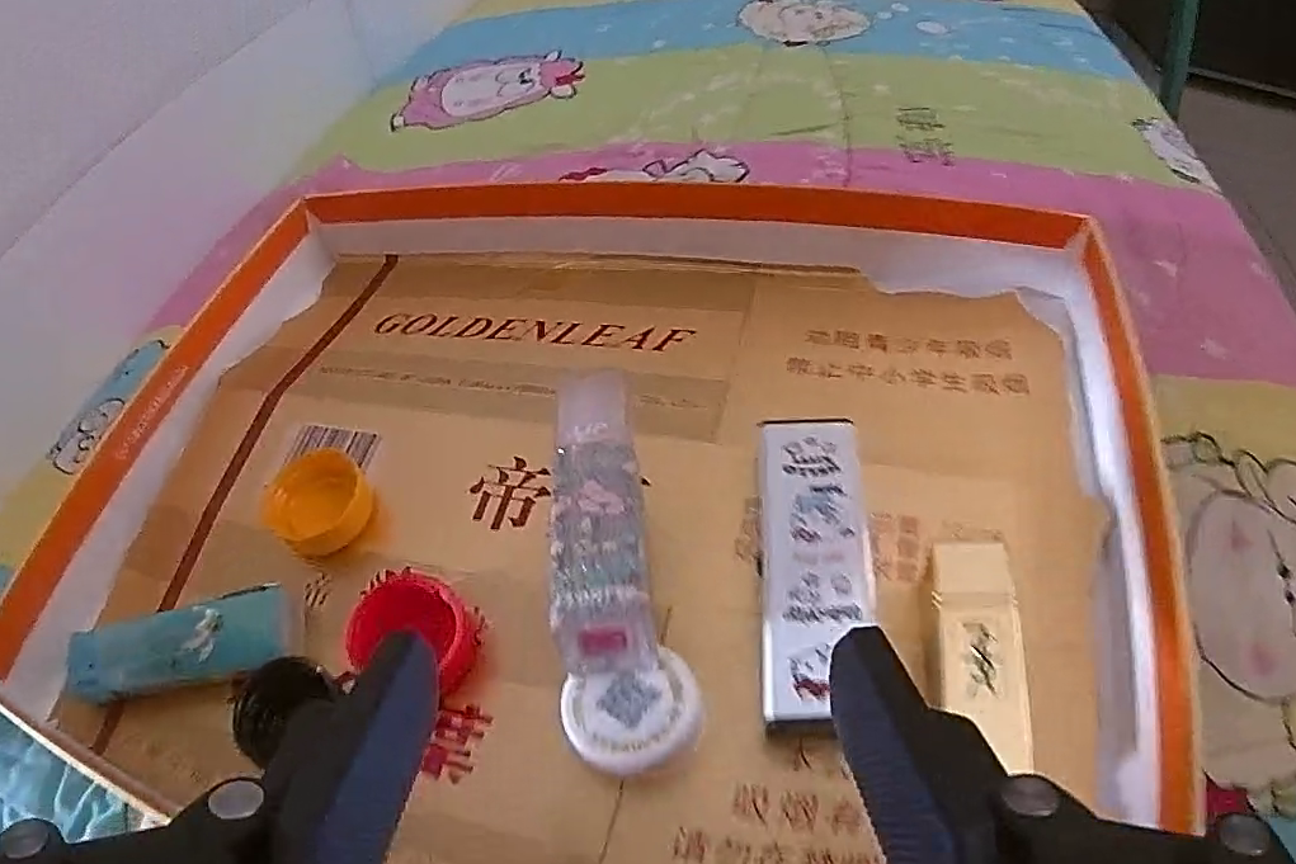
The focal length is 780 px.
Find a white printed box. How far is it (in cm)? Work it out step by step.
Pixel: (810, 563)
Endpoints: (761, 575), (874, 572)
Apparent span = √((874 − 761)² + (575 − 572)²) = 113 px
Actual span ≈ 2.6 cm
Depth = focal length × actual span / apparent span = 780 × 2.6 / 113 = 17.9 cm
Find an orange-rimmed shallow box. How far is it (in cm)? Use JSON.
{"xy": [700, 208], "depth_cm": 25.7}
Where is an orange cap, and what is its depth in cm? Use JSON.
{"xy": [321, 500], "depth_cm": 21.2}
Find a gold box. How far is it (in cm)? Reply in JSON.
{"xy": [981, 652], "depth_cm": 14.6}
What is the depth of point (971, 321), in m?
0.234
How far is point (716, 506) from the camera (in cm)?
19.8
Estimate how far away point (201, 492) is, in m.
0.228
